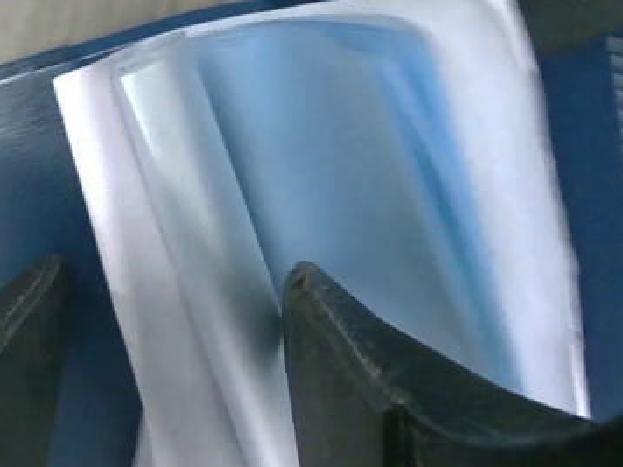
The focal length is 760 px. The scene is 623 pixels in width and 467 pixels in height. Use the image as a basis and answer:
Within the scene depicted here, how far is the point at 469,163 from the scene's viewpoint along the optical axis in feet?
0.438

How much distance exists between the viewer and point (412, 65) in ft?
0.419

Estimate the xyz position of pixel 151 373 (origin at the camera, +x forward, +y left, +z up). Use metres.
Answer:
(0.141, 0.030, -0.026)

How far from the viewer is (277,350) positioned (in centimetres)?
14.4

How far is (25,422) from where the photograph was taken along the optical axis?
0.105m

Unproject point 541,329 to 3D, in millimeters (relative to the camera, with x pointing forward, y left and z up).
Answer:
(150, -42, -18)

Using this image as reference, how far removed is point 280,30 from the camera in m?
0.127

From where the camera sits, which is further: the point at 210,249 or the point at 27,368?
the point at 210,249

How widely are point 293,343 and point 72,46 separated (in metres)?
0.070

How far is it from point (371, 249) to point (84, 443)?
0.072 meters

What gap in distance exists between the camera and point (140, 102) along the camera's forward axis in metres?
0.120

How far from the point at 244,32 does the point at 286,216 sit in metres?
0.034

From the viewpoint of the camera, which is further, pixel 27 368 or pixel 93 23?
pixel 93 23

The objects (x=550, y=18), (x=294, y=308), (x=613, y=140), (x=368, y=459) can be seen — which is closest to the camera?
(x=368, y=459)

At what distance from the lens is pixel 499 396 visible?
3.37 inches

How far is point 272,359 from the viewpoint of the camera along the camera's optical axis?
0.471 ft

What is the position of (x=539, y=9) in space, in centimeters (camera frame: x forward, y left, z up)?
(10.5, -3.0, 3.0)

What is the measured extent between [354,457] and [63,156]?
0.080 metres

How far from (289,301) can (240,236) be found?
1.4 cm

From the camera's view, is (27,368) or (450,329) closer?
(27,368)

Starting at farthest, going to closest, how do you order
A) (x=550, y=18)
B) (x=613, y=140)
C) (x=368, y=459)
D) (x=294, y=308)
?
1. (x=613, y=140)
2. (x=294, y=308)
3. (x=550, y=18)
4. (x=368, y=459)

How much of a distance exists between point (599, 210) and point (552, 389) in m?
0.040

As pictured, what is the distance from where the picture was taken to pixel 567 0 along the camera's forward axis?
0.339 ft
